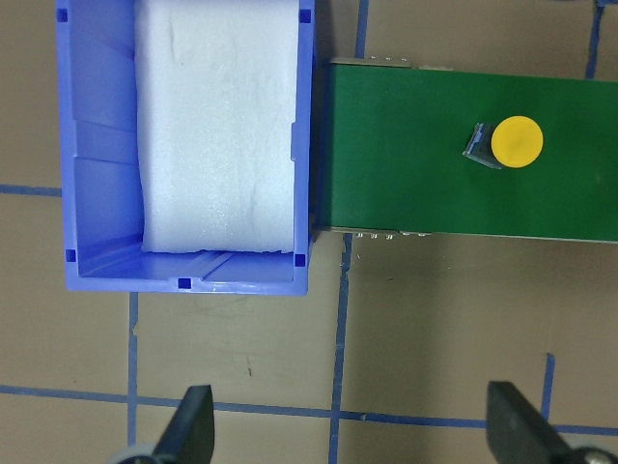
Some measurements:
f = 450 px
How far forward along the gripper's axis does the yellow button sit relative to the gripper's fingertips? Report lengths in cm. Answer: Estimated 24 centimeters.
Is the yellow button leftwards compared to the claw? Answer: no
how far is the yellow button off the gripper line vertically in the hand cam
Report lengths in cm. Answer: Shift 12 centimeters up to line up.
